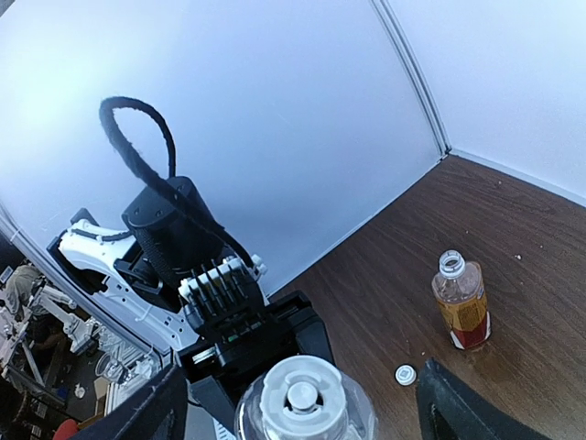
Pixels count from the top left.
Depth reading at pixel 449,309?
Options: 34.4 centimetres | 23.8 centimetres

34.4 centimetres

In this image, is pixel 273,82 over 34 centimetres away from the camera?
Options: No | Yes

Yes

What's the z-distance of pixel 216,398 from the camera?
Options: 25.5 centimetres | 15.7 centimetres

15.7 centimetres

